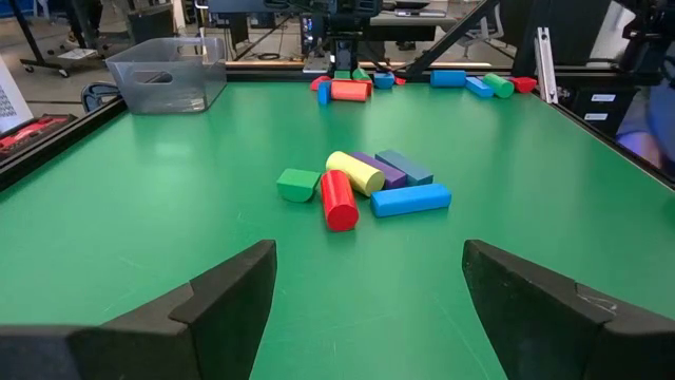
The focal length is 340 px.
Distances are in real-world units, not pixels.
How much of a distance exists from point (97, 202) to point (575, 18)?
846 millimetres

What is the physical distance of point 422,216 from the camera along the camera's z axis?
322 millimetres

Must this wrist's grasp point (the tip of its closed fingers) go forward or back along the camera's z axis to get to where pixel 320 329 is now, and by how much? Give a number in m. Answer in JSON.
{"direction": "forward", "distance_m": 0.115}

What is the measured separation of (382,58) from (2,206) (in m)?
0.673

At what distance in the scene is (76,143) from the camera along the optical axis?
1.498 feet

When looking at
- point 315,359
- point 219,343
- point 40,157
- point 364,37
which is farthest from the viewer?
point 364,37

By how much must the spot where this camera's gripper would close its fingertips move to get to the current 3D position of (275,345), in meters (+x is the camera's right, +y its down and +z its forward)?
(-0.051, 0.077, 0.106)

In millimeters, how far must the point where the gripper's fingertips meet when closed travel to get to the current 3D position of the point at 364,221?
209

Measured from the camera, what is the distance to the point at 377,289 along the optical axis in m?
0.252

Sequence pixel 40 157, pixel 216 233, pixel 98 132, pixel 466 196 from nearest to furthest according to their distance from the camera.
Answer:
pixel 216 233
pixel 466 196
pixel 40 157
pixel 98 132

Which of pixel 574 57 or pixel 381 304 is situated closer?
pixel 381 304

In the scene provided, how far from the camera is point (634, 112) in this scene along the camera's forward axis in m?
0.737

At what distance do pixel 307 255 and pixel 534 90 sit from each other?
593 millimetres

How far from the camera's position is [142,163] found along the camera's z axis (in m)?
0.409

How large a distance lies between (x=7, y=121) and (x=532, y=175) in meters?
2.734

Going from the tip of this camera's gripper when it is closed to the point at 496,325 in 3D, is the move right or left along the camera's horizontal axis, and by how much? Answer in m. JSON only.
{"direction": "right", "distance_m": 0.030}

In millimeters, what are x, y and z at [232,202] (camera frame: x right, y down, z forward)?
(-108, 9, 342)

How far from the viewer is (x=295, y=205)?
339 mm

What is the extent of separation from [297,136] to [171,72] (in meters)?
0.220

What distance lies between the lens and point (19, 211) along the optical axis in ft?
1.079

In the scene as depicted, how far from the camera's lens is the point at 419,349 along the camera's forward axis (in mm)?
213

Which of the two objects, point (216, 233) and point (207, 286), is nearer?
point (207, 286)

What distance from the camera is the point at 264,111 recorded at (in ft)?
1.800

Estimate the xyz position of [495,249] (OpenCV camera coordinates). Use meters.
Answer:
(0.043, 0.016, 0.095)

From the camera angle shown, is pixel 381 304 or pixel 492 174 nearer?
pixel 381 304

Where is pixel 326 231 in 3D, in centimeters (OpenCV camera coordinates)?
(-1.3, 3.4, 30.5)

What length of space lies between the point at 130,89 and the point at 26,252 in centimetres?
31.5
